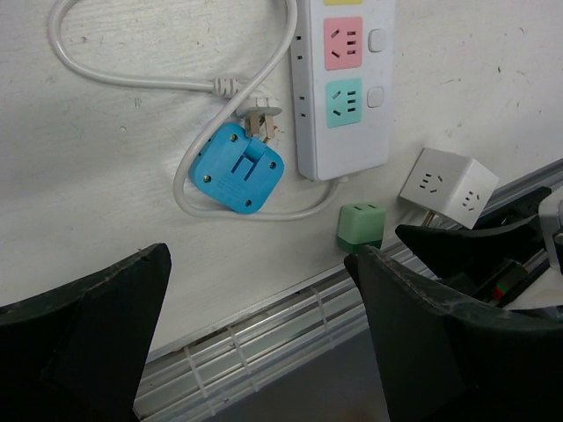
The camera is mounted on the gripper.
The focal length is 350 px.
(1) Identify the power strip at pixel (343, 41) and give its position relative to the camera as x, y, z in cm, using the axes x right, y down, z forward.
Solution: (5.0, -12.5, 24.9)
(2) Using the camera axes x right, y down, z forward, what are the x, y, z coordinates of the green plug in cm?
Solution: (8.3, 0.6, 32.8)
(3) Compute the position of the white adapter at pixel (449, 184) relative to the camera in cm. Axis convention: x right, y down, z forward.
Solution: (16.6, -2.9, 32.8)
